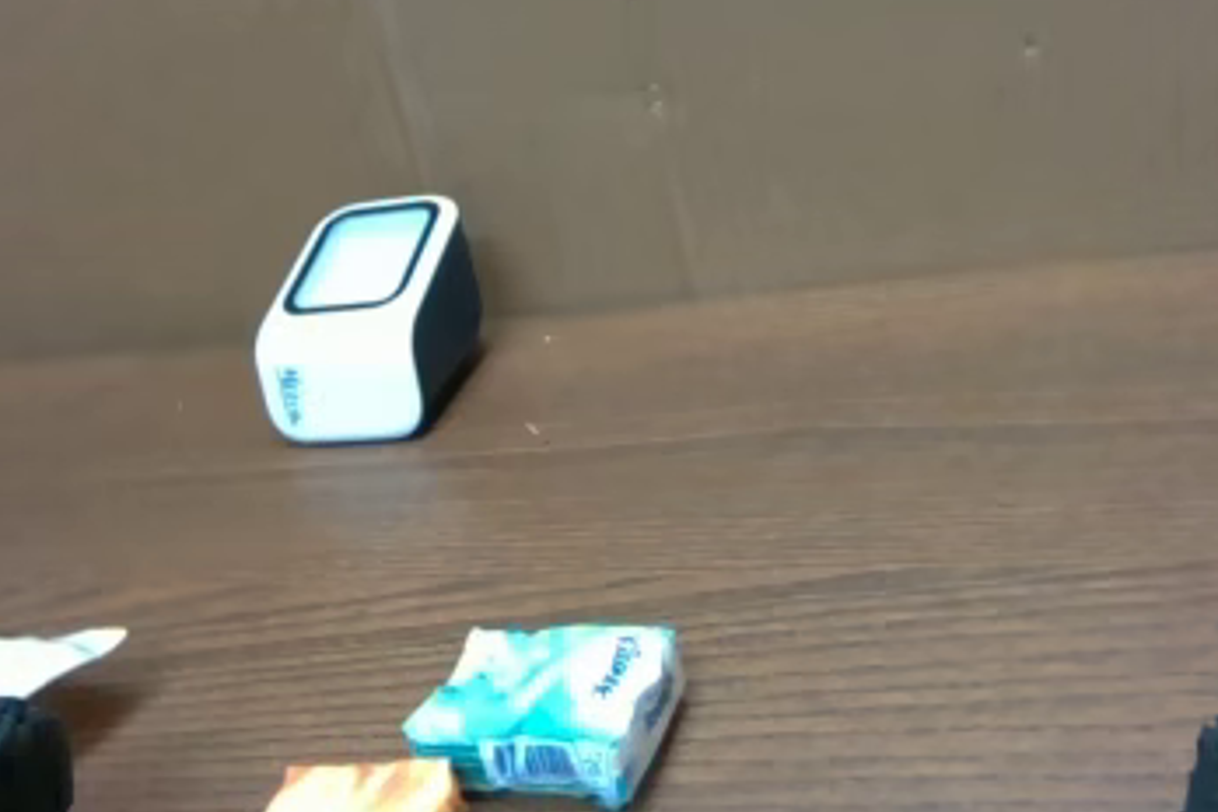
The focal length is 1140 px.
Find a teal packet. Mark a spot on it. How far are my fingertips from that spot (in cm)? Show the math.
Where the fingertips would meet: pixel (649, 762), depth ≈ 9.5 cm
Teal packet: pixel (547, 712), depth ≈ 32.5 cm
Ahead = object depth - fingertip depth = 32.5 - 9.5 = 23.0 cm
Right of the fingertips ≈ -2.9 cm
Down from the fingertips ≈ 7.0 cm
Total distance = sqrt(ahead^2 + right^2 + down^2) = sqrt(23.0^2 + (-2.9)^2 + 7.0^2) = 24.2 cm
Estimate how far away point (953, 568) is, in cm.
39.2
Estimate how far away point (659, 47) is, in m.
0.593
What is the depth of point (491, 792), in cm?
34.3
